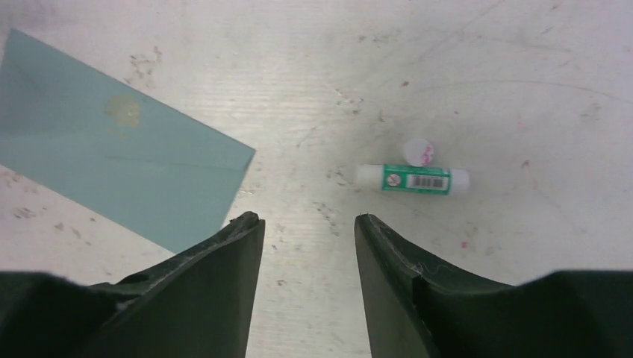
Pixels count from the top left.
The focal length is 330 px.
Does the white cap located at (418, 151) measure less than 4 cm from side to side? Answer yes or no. Yes.
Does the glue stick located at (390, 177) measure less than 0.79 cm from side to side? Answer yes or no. No.
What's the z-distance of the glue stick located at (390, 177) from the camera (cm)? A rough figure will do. 23 cm.
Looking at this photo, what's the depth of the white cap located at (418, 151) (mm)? 224 mm.
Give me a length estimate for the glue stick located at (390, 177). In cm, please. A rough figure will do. 8 cm.
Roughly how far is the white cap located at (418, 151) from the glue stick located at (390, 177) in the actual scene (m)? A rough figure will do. 0.03 m.
